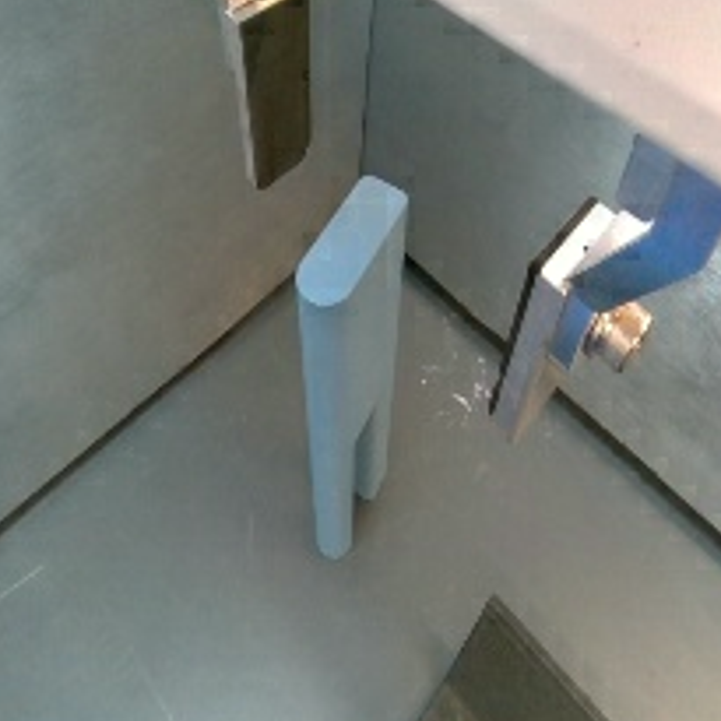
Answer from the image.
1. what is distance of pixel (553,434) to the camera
33.5cm
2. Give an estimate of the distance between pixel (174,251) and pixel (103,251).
4.1cm
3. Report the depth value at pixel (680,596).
28.9cm
